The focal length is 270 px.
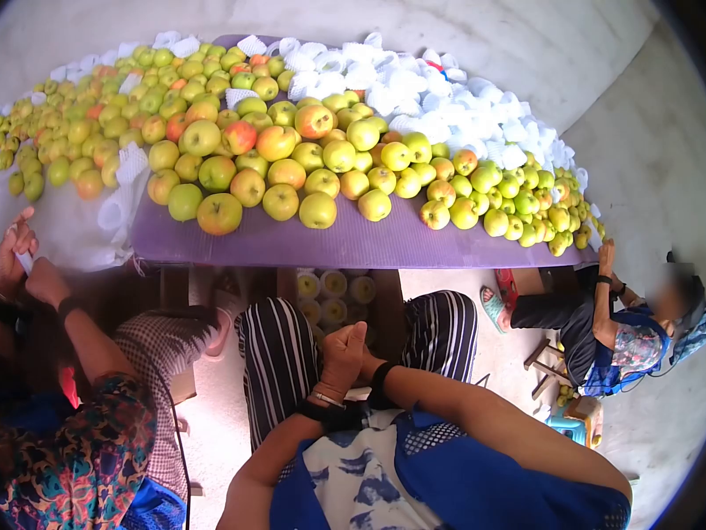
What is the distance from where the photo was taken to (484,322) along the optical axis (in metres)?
1.060

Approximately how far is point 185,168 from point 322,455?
0.498 meters

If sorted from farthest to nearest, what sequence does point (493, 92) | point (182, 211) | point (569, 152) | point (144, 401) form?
point (569, 152) > point (493, 92) > point (182, 211) > point (144, 401)

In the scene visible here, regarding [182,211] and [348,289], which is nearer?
[182,211]

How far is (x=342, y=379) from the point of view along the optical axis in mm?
358

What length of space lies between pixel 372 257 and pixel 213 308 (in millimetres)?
493

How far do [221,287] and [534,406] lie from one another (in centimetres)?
153.9

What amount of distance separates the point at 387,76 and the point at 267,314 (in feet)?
2.042

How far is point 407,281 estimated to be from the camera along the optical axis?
1077 millimetres

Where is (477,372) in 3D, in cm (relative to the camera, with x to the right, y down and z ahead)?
(52.9, 44.5, 99.1)

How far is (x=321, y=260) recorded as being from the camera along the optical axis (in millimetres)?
466

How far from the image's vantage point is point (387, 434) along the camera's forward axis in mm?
307

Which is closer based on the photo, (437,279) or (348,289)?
(348,289)

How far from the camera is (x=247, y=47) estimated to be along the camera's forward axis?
561 millimetres

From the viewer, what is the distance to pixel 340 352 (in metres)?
0.367

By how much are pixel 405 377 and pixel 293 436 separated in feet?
0.610

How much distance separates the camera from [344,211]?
514mm

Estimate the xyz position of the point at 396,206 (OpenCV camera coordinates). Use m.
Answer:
(0.092, -0.121, 0.550)

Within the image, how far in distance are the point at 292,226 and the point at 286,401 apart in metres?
0.293

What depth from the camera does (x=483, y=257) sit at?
59.8 centimetres

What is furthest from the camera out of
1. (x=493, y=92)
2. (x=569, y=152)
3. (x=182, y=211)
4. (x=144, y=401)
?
(x=569, y=152)

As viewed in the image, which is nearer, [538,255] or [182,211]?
[182,211]

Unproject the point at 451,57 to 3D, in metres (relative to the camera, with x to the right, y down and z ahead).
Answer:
(0.398, -0.780, 0.755)
